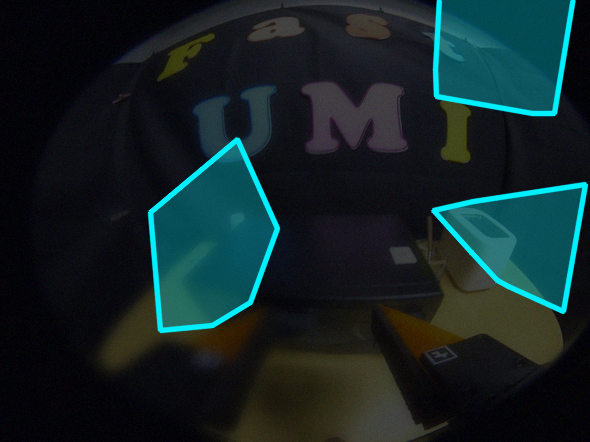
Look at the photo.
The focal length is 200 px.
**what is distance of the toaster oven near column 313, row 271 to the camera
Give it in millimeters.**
235 millimeters.

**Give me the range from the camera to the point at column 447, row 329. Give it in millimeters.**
237 millimeters.

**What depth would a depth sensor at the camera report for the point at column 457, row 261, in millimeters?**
359 millimeters.

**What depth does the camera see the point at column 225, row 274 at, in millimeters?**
247 millimeters.

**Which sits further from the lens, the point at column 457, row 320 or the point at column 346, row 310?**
The point at column 457, row 320.

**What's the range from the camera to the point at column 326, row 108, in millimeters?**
597 millimeters.

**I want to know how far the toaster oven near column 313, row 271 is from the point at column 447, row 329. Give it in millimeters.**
297 millimeters.

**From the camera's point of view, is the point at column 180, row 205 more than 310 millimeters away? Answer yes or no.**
Yes.

